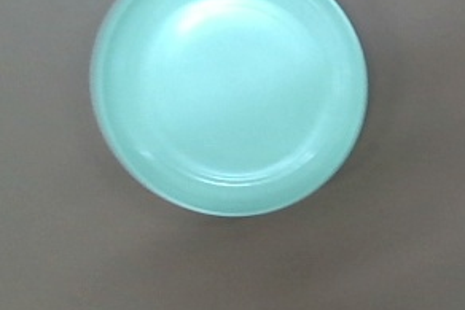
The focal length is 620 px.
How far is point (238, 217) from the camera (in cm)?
50.3
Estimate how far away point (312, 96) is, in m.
0.476
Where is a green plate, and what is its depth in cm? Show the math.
Pixel: (231, 75)
Edges: (91, 82), (367, 82)
Span in pixels = 367 - 91 = 276 px
True span ≈ 20.0 cm
Distance from the camera = focal length × true span / span in pixels = 620 × 20.0 / 276 = 44.9 cm
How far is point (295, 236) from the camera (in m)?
0.511
